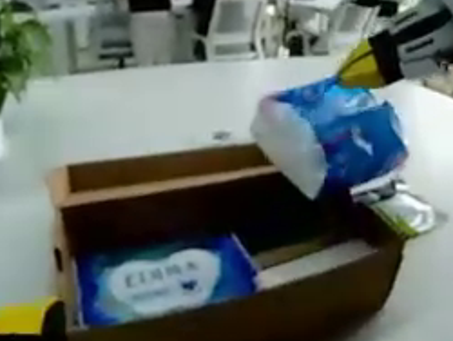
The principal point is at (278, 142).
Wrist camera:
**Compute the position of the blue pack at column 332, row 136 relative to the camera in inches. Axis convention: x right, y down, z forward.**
(1.7, 0.1, 12.2)

